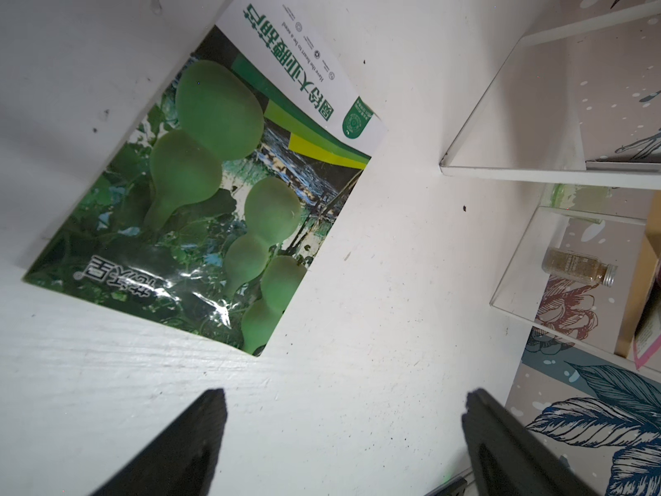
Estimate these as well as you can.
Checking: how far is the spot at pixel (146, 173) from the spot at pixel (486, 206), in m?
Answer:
0.367 m.
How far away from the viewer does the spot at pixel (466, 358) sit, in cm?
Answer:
42.7 cm.
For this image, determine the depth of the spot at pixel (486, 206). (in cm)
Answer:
35.5 cm.
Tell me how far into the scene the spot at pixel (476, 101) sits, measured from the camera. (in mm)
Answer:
287 mm.
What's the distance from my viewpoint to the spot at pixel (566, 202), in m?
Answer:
0.519 m.
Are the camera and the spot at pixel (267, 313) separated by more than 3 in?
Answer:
Yep.
